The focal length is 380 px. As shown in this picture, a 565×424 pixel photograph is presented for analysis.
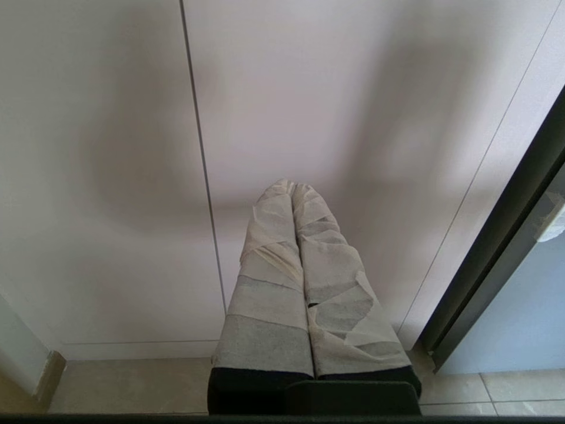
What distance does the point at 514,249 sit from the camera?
2.450ft

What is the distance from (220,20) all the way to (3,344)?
0.80m

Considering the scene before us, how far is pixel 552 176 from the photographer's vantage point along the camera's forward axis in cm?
66.5

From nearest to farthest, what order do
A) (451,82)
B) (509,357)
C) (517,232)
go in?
(451,82) → (517,232) → (509,357)

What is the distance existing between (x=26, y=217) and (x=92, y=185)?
0.14 metres

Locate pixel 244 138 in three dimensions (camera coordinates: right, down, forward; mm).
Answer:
(-59, -110, 575)

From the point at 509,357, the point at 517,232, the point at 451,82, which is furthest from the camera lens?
the point at 509,357

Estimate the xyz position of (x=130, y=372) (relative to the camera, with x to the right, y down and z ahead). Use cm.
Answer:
(-41.9, 44.2, 102.1)

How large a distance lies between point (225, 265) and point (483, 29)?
57.9 centimetres

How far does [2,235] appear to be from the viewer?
65.0cm

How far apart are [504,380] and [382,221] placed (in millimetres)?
733

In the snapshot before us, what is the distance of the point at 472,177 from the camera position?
0.68m

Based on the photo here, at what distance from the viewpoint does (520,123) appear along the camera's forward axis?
2.018 ft

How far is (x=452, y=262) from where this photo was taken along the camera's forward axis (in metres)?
0.86

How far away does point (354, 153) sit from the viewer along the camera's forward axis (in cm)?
61.7

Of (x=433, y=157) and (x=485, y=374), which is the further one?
(x=485, y=374)

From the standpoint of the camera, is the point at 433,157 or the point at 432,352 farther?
the point at 432,352

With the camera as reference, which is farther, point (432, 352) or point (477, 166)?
point (432, 352)

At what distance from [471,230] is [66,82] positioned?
74.9cm

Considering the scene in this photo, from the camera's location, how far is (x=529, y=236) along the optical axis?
0.71 m

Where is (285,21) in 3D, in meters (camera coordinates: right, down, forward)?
(0.003, -0.230, 0.466)

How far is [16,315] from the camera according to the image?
82.1 cm

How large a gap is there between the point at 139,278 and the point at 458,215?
64.8 cm
